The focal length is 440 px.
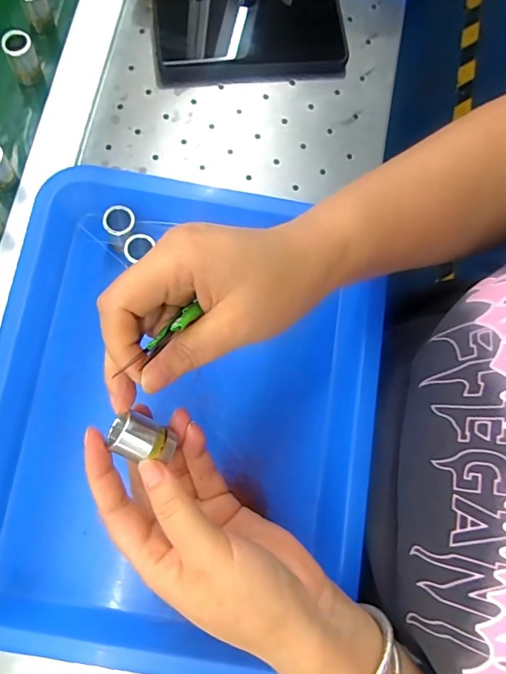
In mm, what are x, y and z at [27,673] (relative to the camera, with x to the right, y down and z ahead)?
(-147, 219, 250)

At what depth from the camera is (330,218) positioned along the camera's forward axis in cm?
23.6

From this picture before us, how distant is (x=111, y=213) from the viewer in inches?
12.40

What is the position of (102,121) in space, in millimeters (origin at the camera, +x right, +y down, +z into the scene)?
(-127, -176, 373)

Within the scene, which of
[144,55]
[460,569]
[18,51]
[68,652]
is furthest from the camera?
[144,55]

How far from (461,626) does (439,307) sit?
0.959ft

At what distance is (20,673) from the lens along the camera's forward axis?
0.815 feet

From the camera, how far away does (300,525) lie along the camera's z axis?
27.9cm

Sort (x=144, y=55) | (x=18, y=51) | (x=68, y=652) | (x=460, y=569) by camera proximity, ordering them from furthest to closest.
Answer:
1. (x=144, y=55)
2. (x=18, y=51)
3. (x=68, y=652)
4. (x=460, y=569)

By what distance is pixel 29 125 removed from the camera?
14.47 inches

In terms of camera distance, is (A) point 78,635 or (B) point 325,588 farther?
(A) point 78,635

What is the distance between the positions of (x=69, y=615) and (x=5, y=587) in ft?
0.150

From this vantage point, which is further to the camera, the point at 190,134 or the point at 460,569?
the point at 190,134

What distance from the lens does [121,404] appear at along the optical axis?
207 millimetres

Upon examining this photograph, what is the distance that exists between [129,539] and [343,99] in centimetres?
38.9

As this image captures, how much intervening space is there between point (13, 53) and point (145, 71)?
0.343 feet

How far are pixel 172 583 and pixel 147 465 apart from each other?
0.184 ft

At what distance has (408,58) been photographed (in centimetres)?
125.4

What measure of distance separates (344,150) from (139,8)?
0.230 metres

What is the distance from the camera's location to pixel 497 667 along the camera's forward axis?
178 millimetres

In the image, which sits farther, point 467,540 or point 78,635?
point 78,635

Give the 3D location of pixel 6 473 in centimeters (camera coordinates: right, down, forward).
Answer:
(-18.3, 10.1, 29.8)

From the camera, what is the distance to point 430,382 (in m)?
0.255
